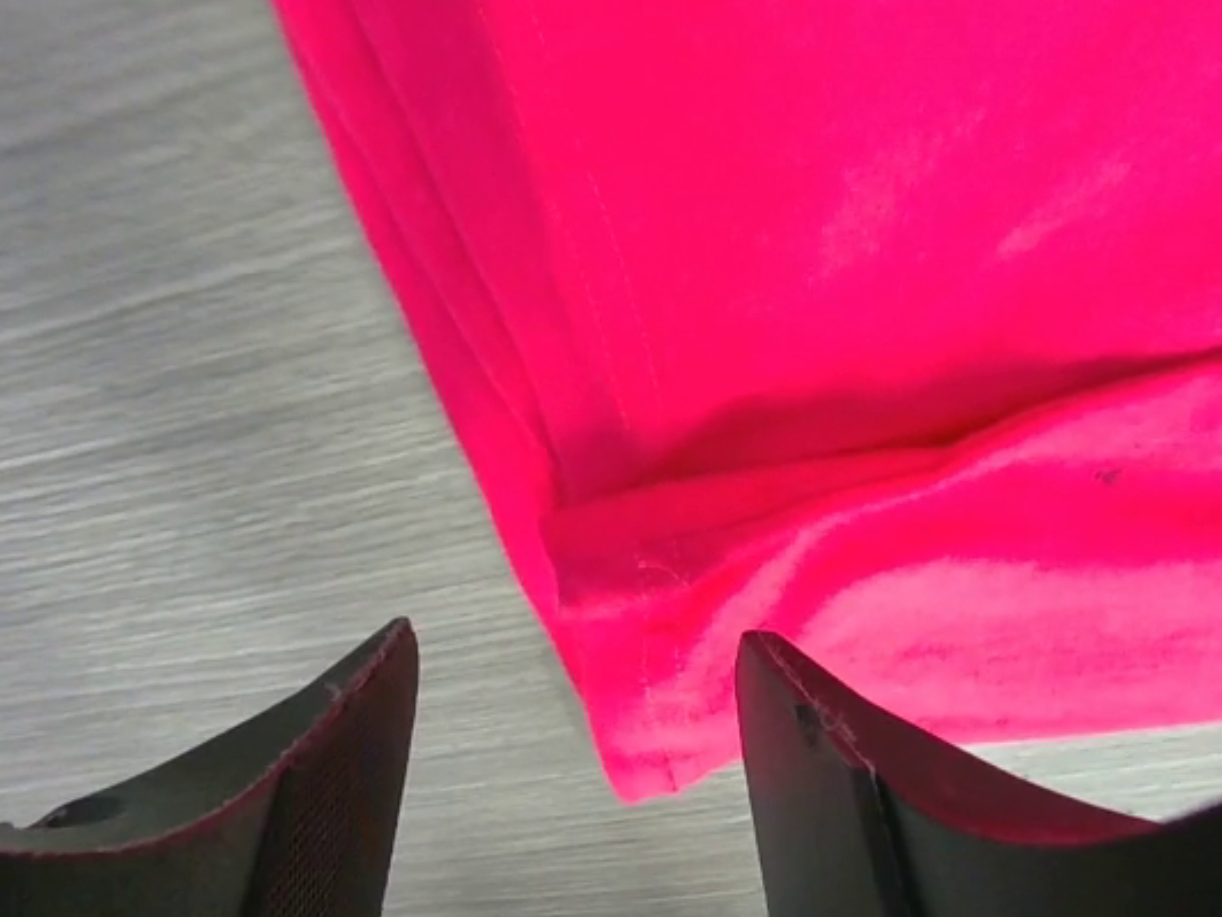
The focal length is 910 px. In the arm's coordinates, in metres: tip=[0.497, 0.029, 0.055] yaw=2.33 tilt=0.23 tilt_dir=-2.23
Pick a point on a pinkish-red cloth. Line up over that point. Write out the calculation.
Pinkish-red cloth: at (869, 316)
Going straight down, the gripper lands at: (590, 527)
Gap right in the picture ≈ 0.047 m
Gap up in the picture ≈ 0.042 m
Picture right, in the arm's axes = (cos(yaw), sin(yaw)) = (cos(2.33), sin(2.33)) = (-0.688, 0.725)
Picture up, in the arm's axes = (-sin(yaw), cos(yaw)) = (-0.725, -0.688)
Move = gap right * picture right + gap up * picture up = 0.047 * (-0.688, 0.725) + 0.042 * (-0.725, -0.688) = (-0.063, 0.005) m
Goal = tip + move = (0.497, 0.029) + (-0.063, 0.005) = (0.434, 0.034) m
Length of the move = sqrt((-0.063)^2 + 0.005^2) = 0.063 m
Already lined up (within 0.02 m)? 0.063 >= 0.02, so no
